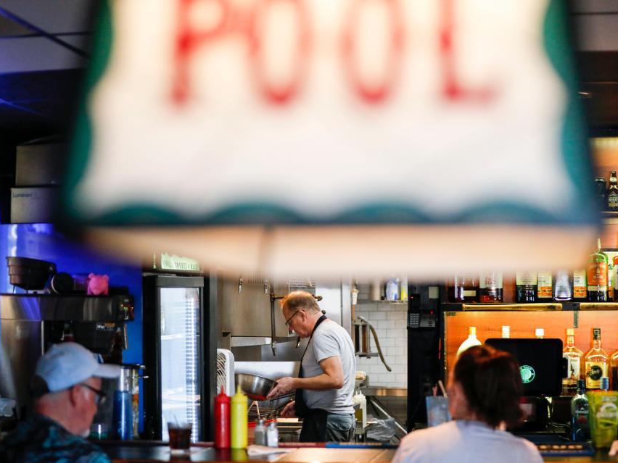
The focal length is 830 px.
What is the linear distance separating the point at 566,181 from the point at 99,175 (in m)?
0.77

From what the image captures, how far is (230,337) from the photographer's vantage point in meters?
8.25

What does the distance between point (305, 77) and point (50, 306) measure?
4699mm

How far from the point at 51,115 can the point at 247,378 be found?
2.82m

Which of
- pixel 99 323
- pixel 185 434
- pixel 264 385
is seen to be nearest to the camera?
pixel 185 434

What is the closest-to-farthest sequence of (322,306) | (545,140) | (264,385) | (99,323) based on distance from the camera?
(545,140) → (99,323) → (264,385) → (322,306)

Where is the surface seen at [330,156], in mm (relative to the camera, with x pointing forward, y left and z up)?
(1368, -35, 125)

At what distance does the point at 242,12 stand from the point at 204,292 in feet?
18.4

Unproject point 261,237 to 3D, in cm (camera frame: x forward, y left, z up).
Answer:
(144, 8, -1)

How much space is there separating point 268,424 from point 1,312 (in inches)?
105

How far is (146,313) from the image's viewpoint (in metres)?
6.03

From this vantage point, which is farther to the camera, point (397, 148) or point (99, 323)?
point (99, 323)

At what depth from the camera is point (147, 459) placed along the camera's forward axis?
3558 millimetres

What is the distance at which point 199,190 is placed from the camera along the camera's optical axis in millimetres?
1388

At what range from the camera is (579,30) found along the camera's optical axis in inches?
50.6

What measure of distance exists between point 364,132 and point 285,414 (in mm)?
4848

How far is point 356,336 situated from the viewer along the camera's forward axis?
1103 centimetres

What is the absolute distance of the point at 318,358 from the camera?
213 inches

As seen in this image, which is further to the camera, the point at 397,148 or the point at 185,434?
the point at 185,434

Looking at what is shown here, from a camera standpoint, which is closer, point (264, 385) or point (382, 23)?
point (382, 23)

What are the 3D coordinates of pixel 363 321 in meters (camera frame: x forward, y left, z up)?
(10.34, -0.68, -1.13)

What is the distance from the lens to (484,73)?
1336 millimetres

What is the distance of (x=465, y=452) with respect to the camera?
8.62ft
